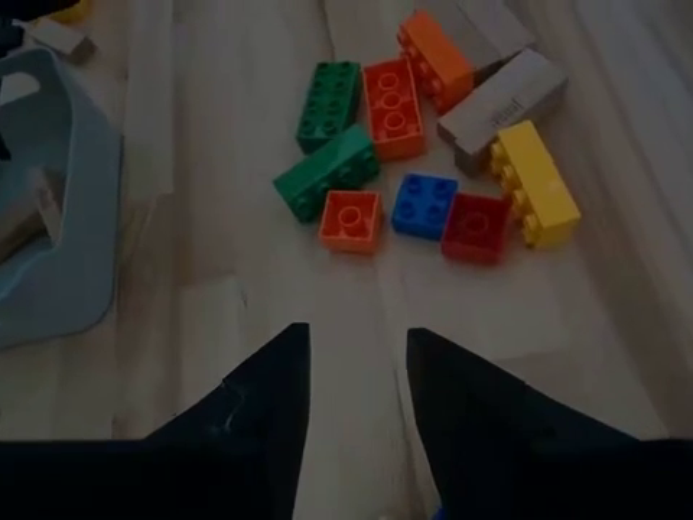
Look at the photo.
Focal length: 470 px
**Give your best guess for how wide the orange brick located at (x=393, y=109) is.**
I'd put it at 3.2 centimetres.

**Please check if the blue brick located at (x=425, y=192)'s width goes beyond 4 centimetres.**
No.

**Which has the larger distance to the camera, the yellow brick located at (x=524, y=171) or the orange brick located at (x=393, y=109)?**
The orange brick.

